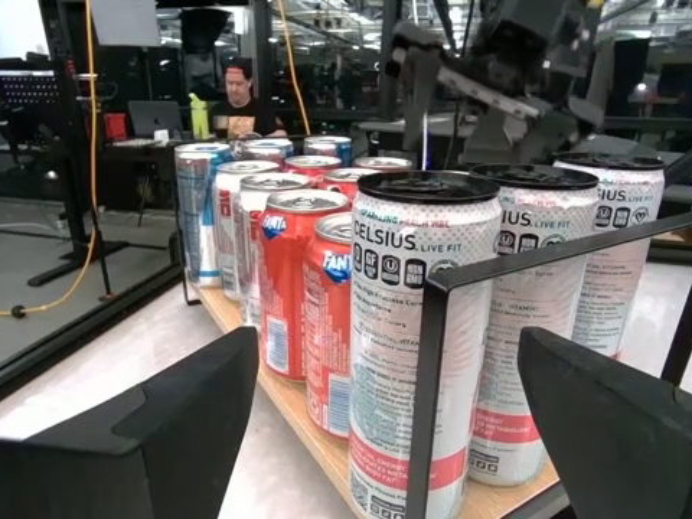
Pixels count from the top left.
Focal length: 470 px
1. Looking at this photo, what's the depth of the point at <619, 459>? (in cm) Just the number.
7.3
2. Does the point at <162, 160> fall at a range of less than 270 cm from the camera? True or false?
True.
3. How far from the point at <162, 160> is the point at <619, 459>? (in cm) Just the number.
215.4
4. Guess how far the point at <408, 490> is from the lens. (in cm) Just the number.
18.5
